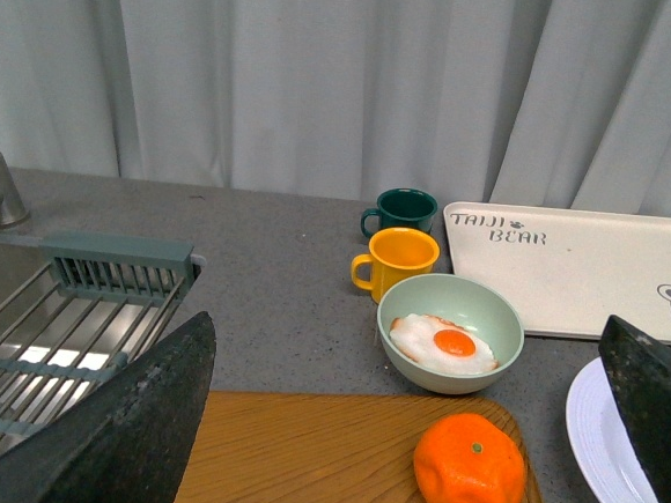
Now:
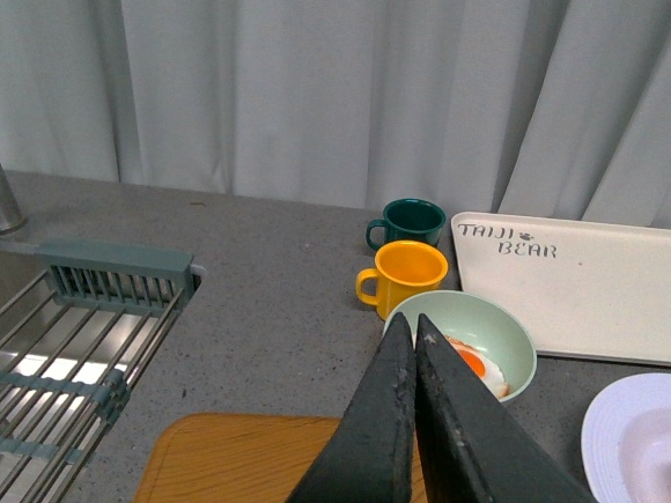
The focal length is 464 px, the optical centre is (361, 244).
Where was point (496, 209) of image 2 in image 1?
[488, 199]
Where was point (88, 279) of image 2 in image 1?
[91, 270]
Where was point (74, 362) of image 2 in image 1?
[76, 353]
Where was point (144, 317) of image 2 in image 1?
[145, 307]
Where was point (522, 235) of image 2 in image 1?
[512, 223]
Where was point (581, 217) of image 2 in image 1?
[569, 206]
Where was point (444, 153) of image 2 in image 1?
[436, 144]
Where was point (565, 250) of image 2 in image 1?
[554, 237]
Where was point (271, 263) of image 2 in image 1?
[268, 252]
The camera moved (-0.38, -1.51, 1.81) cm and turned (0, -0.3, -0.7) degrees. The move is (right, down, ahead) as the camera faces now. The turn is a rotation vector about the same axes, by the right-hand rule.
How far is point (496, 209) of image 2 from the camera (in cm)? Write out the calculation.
In image 1: (488, 199)
Lens distortion: small
Corrected for the turn = (488, 199) rotated by (0, 0.3, 0.7) degrees = (491, 201)
Shift in y = 201 - 209 = -8 px, too small to triangulate
Estimated depth ≈ 69.4 cm
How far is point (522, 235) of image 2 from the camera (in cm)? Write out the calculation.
In image 1: (512, 223)
Lens distortion: small
Corrected for the turn = (512, 223) rotated by (0, 0.3, 0.7) degrees = (515, 225)
Shift in y = 225 - 235 = -10 px
Pixels from centre = 225 - 244 = -19 px
Depth = (focal length × move down - pixels from centre × move ahead) / shift = (464 × (-1.51) - (-19) × 1.81) / (-10) = (-700.64 - (-34.39)) / (-10) = -666.25 / (-10) = 66.6 cm
